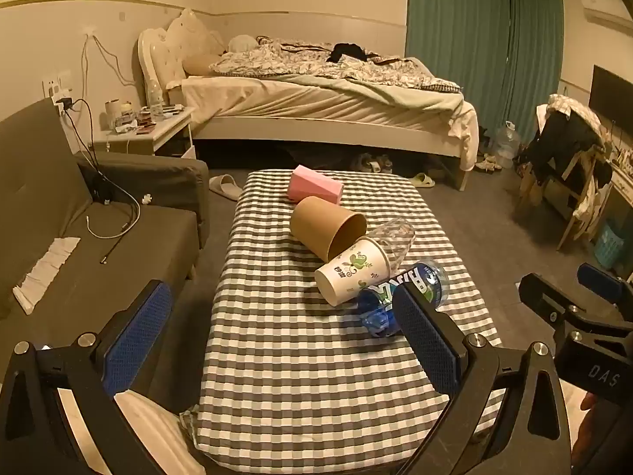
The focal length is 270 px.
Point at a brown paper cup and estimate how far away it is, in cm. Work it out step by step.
Position in the image: (326, 226)
Endpoints: (307, 247), (342, 206)
Size in pixels = sqrt((342 - 307)^2 + (247 - 206)^2) = 54 px
Actual size: about 7.8 cm
Distance from the camera = focal length * actual size / size in pixels = 270 * 7.8 / 54 = 39.0 cm
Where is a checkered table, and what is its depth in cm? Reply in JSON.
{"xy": [291, 379], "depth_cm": 24.7}
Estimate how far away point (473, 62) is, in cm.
230.8
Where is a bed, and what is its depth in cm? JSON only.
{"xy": [326, 95], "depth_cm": 137.0}
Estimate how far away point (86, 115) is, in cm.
94.8
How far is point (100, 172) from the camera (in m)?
0.828
